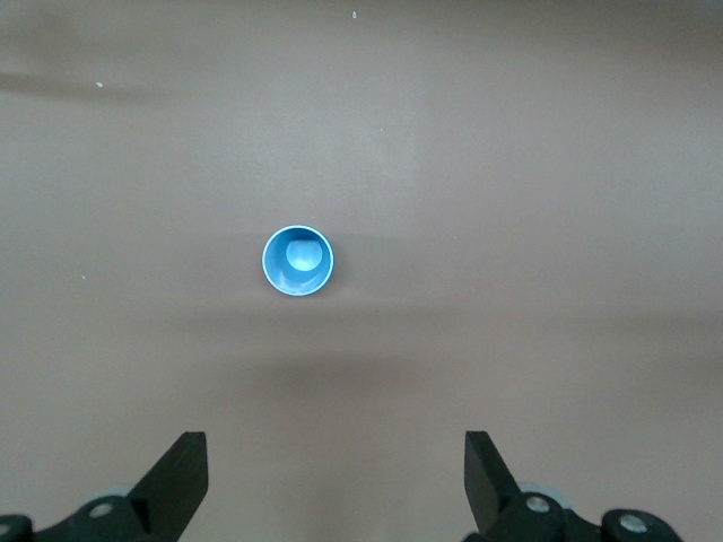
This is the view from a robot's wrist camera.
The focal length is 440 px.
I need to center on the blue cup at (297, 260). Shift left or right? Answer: left
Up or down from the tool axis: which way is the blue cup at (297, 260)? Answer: up
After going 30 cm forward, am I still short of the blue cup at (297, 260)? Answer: yep
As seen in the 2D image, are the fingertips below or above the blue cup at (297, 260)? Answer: below
